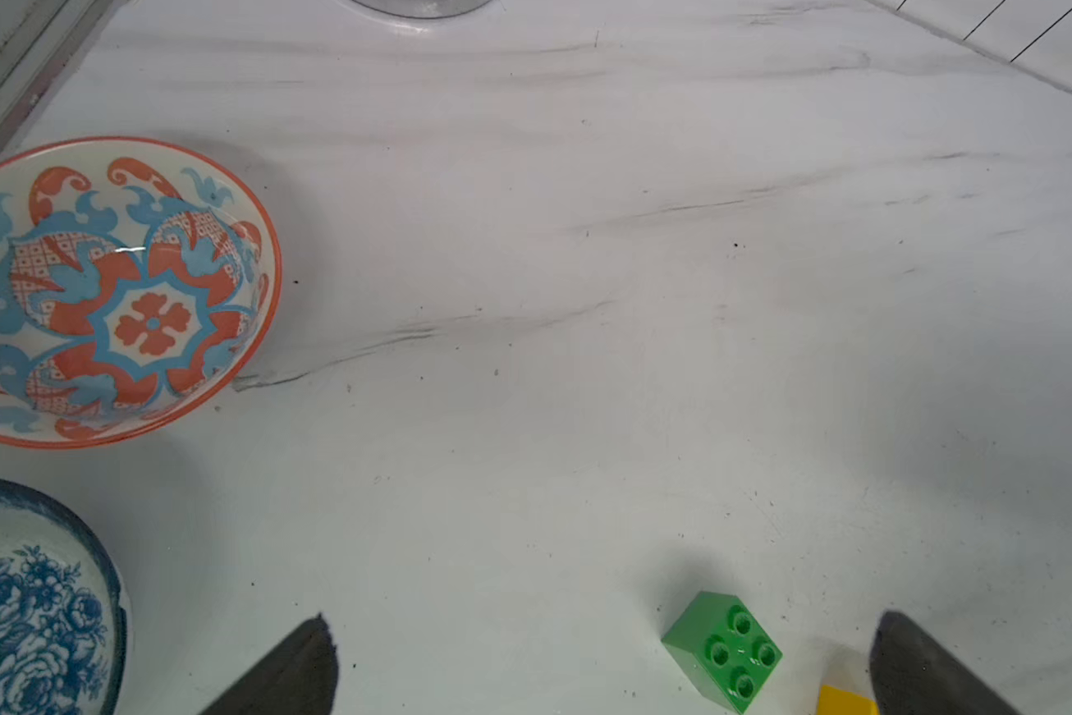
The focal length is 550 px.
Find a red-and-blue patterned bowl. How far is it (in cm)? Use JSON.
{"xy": [85, 293], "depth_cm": 24.4}
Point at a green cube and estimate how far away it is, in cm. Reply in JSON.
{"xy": [720, 645], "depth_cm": 23.7}
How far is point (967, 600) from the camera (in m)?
0.321
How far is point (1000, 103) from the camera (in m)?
0.477
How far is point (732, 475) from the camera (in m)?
0.307
